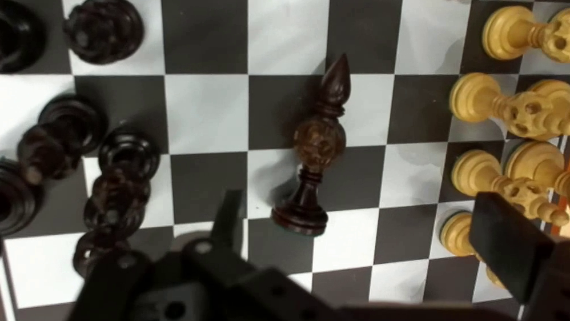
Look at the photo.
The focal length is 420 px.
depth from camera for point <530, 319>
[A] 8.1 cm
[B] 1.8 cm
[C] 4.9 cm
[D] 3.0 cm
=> A
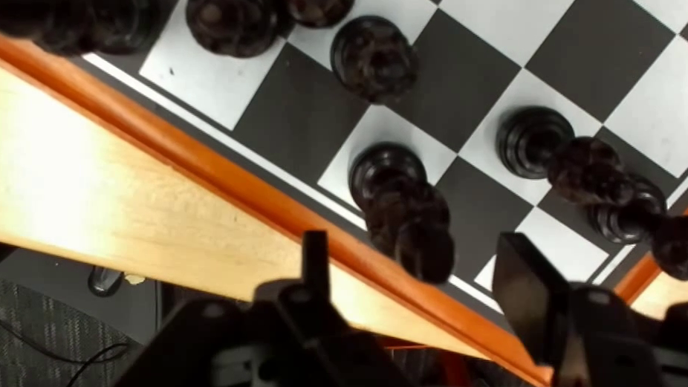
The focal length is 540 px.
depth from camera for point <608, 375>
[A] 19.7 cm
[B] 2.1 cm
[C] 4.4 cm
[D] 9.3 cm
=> D
